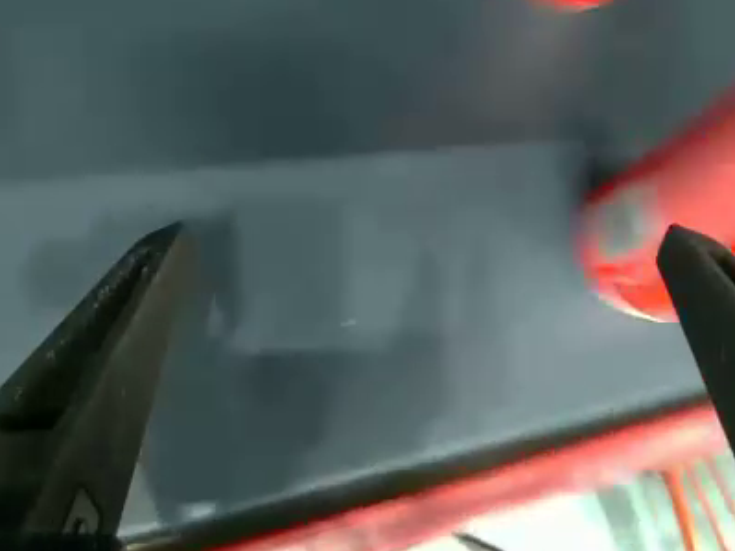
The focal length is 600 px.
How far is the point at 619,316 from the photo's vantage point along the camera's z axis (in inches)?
9.59

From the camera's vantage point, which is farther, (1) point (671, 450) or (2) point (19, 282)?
(1) point (671, 450)

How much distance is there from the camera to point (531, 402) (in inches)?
8.68

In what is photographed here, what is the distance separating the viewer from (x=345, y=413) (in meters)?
0.20

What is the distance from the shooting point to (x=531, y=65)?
27.6 cm

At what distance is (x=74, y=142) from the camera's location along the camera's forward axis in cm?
20.9

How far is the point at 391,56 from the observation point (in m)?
0.26

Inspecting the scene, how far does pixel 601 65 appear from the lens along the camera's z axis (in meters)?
0.29

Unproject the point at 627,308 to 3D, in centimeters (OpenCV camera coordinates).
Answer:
(10.6, 1.3, 24.3)

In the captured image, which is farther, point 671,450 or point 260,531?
point 671,450

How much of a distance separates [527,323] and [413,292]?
0.154 ft

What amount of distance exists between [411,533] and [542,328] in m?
0.09

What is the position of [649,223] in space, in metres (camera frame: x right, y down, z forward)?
(0.099, -0.018, 0.209)

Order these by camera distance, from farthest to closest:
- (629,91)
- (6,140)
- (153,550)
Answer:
(629,91), (6,140), (153,550)

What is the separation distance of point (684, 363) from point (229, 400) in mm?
182

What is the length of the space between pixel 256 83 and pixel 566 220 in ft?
0.45

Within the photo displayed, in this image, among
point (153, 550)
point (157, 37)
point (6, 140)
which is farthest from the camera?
point (157, 37)

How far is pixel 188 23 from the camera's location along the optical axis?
9.28 inches

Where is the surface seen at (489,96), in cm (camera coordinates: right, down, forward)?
(5.3, -7.8, 26.2)

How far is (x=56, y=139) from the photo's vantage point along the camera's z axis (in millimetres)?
208

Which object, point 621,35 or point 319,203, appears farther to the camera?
point 621,35

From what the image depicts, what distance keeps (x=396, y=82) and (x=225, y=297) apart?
0.384 feet

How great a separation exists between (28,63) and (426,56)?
15.4cm
